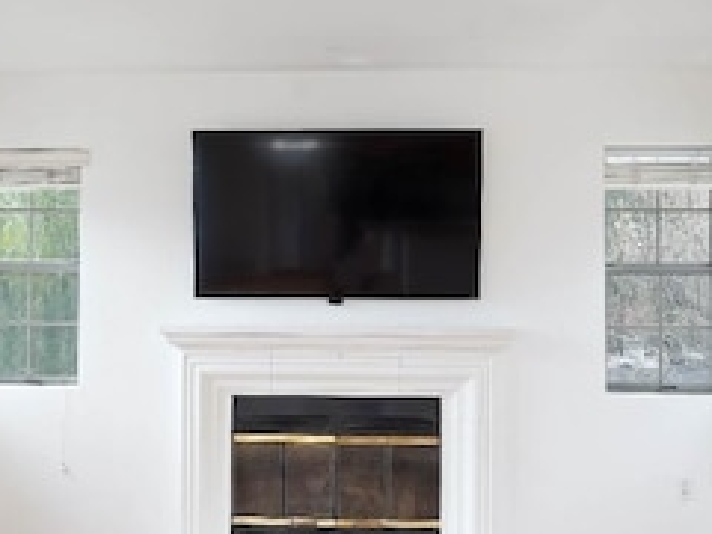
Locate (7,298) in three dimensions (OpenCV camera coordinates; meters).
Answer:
(-1.92, 0.17, 5.01)

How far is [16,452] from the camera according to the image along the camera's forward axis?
488 centimetres

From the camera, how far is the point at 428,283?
4.85 meters

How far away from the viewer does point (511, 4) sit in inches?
152

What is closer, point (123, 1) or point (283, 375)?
point (123, 1)

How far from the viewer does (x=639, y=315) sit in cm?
501

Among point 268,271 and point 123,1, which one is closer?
point 123,1

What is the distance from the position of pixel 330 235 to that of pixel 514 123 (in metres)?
1.12

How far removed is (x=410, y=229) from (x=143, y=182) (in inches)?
56.5

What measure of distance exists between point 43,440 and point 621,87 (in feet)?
11.7

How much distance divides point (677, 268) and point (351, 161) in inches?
71.0

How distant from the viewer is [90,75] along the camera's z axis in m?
4.94

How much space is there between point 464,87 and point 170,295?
1885 mm

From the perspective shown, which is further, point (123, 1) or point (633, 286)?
point (633, 286)

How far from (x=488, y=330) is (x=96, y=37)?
2388mm

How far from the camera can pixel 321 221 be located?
483 cm

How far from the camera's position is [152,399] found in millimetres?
4874

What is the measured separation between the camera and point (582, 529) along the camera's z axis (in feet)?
15.9

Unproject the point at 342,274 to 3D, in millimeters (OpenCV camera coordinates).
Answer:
(-79, 41, 4840)

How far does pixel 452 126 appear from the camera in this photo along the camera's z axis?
491cm

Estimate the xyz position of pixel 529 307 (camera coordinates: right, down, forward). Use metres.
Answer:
(0.89, 0.21, 4.91)
